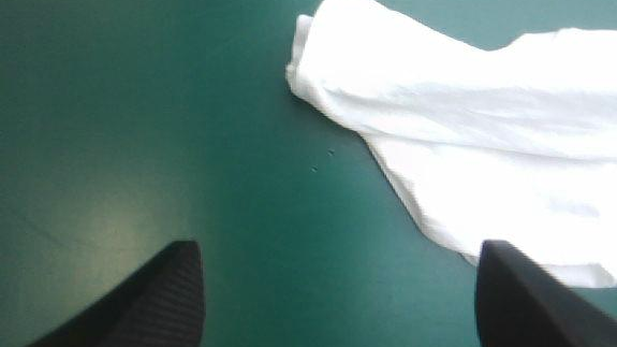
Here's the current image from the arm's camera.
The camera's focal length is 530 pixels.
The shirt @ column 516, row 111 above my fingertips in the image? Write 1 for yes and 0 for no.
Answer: 1
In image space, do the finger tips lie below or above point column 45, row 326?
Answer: above
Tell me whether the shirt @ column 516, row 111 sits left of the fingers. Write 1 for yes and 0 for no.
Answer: 0
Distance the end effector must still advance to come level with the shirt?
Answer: 16.5 cm
